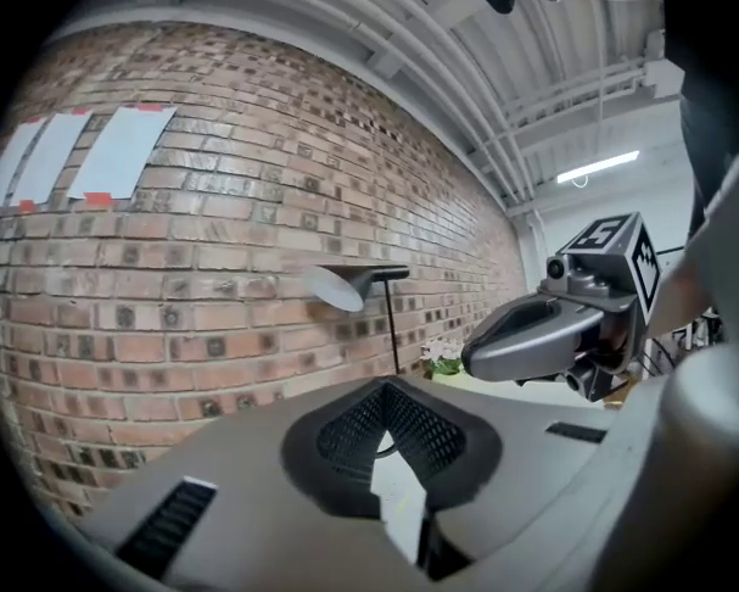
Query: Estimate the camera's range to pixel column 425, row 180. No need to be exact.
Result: approximately 33 in
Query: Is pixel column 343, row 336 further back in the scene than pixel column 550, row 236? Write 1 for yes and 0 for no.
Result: 0
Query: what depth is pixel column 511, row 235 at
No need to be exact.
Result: approximately 91 in
